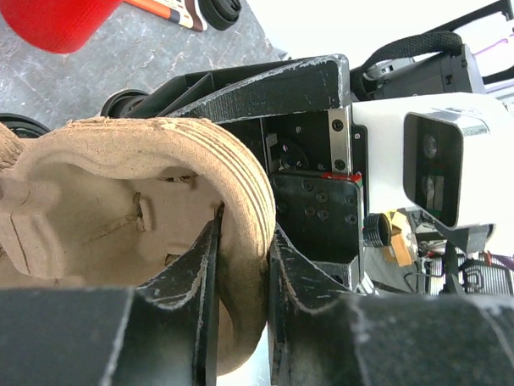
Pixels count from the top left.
Test item: indicate whether the red cup is located left or right of the gripper.
Left.

Robot self-check: advance 140 millimetres in gripper direction; still short of the red cup? Reply YES or NO.
YES.

